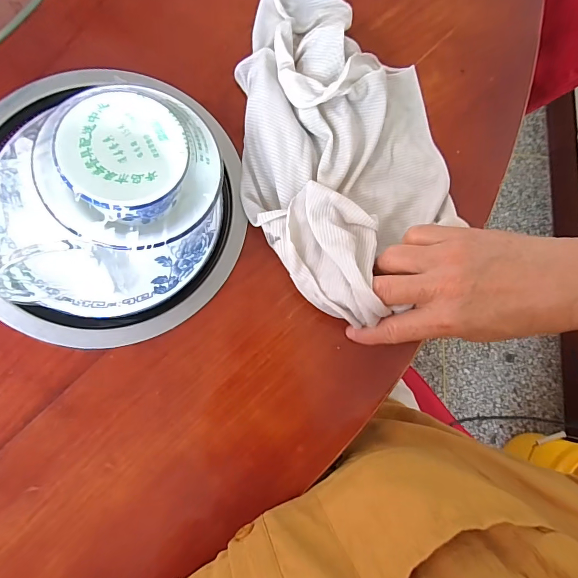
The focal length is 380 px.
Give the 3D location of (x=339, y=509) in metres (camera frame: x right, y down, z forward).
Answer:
(0.032, 0.139, 0.238)

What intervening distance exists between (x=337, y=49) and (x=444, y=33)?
0.134m

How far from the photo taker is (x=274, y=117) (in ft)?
0.948

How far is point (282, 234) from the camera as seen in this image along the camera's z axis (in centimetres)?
27.9

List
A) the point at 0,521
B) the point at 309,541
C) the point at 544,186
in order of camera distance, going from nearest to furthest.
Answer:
the point at 309,541
the point at 0,521
the point at 544,186

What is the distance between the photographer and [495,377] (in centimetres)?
111.8

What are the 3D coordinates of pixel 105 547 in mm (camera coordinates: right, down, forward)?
(-127, 179, 258)

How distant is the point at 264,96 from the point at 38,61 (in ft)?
0.597

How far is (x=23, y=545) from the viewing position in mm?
252

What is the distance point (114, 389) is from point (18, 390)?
0.065 m

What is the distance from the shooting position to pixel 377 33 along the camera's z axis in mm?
343

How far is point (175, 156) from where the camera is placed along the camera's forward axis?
230 millimetres

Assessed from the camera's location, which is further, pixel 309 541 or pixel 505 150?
pixel 505 150

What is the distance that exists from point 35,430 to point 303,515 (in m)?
0.195

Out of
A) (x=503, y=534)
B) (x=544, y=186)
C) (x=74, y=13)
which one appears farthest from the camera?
(x=544, y=186)

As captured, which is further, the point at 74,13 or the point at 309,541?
the point at 74,13

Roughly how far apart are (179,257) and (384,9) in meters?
0.293

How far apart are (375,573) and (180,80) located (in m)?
0.367

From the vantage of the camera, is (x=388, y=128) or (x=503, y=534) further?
(x=388, y=128)

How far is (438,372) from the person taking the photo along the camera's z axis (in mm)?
1099

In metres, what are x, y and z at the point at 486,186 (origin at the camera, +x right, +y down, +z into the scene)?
(0.175, -0.091, 0.336)

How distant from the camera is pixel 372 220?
0.280 meters

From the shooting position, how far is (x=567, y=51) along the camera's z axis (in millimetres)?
403
